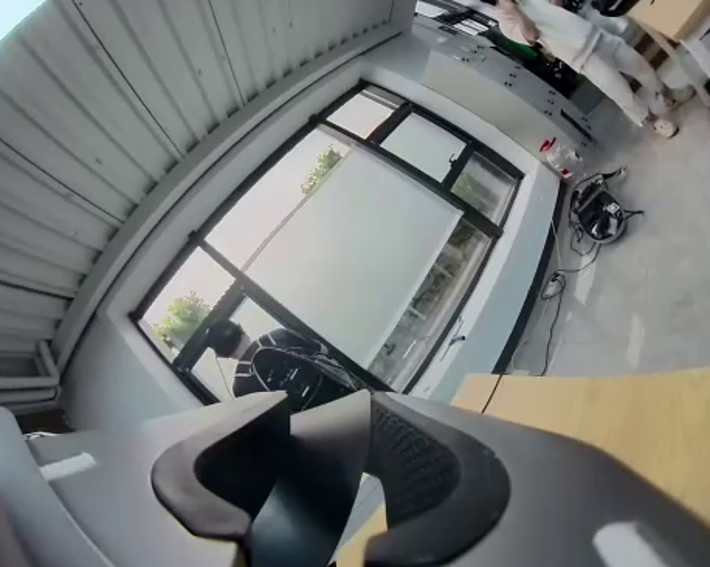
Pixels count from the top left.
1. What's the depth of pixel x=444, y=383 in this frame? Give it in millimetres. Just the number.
1421
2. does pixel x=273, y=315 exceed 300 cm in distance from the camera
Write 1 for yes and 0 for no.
0
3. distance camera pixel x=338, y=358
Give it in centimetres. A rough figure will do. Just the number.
167
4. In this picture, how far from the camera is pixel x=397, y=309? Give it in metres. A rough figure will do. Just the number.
1.85
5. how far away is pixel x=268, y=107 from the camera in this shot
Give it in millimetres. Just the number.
1712
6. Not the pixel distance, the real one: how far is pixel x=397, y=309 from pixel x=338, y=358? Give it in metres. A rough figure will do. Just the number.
0.60
